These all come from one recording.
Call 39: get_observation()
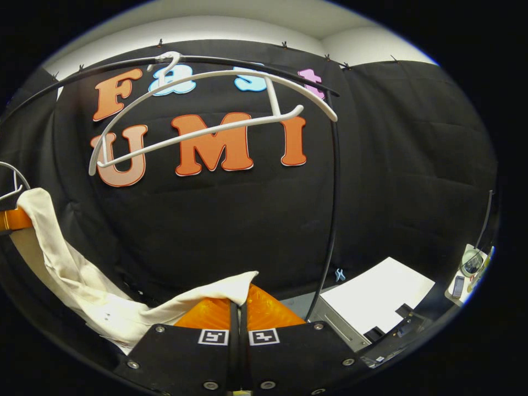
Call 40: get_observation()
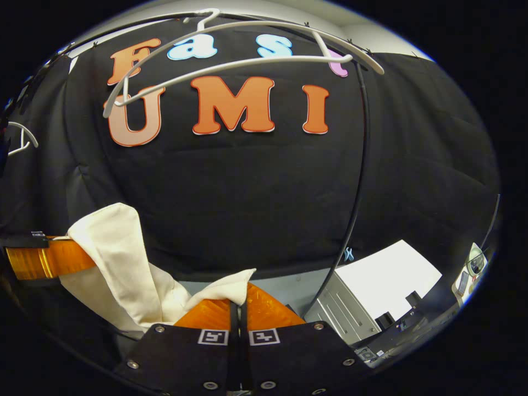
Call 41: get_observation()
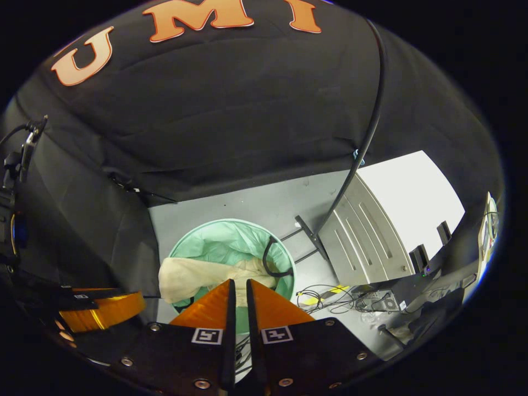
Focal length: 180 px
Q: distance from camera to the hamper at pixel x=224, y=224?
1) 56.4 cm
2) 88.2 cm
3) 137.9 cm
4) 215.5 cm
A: 1
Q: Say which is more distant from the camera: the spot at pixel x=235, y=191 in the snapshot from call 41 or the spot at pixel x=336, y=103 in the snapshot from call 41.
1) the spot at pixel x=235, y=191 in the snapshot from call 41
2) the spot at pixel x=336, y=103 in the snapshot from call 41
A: 1
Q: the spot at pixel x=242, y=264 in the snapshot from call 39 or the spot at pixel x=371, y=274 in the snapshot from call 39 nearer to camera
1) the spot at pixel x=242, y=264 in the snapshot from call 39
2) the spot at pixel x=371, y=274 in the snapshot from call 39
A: 2
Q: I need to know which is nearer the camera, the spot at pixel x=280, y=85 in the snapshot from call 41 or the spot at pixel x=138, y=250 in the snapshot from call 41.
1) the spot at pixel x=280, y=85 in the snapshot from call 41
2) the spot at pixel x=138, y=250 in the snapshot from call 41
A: 1
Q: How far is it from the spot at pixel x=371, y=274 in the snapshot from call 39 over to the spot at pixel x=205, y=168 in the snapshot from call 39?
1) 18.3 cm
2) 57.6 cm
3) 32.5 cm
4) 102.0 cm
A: 4
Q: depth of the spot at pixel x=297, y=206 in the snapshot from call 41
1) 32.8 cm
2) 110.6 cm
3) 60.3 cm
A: 2
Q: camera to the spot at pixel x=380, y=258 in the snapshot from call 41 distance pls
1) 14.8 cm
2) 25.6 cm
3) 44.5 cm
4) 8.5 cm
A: 3
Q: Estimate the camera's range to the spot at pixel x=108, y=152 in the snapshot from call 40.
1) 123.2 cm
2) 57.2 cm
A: 2
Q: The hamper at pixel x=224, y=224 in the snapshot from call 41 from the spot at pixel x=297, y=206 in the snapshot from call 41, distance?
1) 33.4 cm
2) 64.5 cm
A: 2
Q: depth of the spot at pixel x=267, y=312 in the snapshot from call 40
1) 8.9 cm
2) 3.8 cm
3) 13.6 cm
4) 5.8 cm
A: 1
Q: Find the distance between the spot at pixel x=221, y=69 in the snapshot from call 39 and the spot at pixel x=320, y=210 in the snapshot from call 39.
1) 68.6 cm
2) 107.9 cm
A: 2
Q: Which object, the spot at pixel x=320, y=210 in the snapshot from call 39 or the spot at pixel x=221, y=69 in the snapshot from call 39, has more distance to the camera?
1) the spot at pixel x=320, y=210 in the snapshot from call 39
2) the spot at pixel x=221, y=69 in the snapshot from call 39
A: 1
